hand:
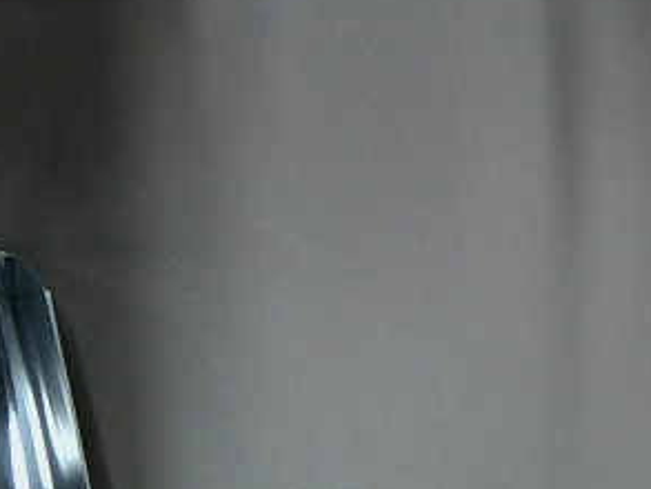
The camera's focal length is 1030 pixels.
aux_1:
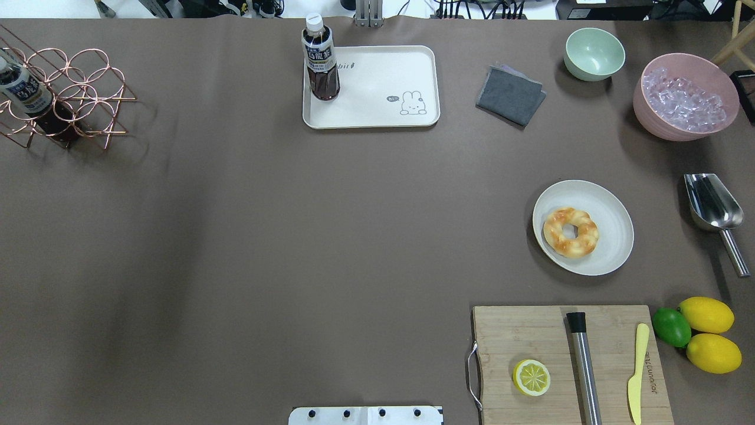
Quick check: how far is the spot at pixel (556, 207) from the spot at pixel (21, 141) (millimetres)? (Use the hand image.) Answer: 177
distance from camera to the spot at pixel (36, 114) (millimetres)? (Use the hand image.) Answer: 345
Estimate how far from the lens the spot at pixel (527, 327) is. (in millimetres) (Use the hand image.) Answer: 345
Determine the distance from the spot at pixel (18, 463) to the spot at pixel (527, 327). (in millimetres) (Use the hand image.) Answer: 170
